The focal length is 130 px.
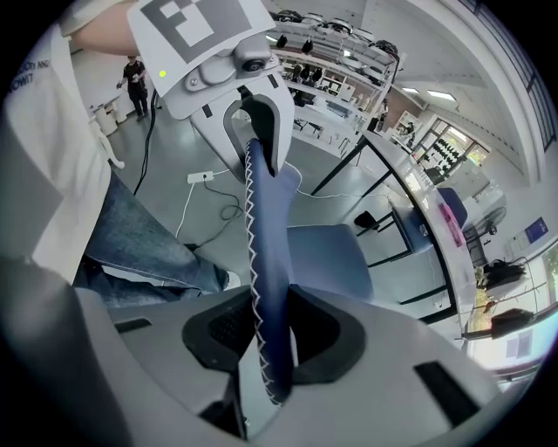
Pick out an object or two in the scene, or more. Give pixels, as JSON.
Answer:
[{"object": "backrest", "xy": [266, 254]}]

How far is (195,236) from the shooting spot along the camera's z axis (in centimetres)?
91.2

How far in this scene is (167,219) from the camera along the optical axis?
913 mm

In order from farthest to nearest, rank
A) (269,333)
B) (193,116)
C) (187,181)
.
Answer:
(187,181) > (193,116) > (269,333)

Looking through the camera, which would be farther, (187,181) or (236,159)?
(187,181)

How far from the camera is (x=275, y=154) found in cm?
15.8

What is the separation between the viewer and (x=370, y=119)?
128.2 cm

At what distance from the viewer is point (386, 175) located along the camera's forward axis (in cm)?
107.0

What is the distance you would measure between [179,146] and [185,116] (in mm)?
1925

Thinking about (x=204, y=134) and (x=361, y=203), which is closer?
(x=204, y=134)

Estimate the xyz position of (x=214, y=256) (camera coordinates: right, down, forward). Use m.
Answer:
(-0.459, 0.249, 0.878)

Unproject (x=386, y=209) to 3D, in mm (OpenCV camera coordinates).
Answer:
(1507, -174, 1549)

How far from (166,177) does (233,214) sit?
0.888m

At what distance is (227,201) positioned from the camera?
1106 millimetres

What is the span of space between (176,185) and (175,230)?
19.12 inches

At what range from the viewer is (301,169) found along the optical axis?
152.7cm

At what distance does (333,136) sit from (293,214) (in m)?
2.950

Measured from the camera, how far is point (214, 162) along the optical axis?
1304 millimetres
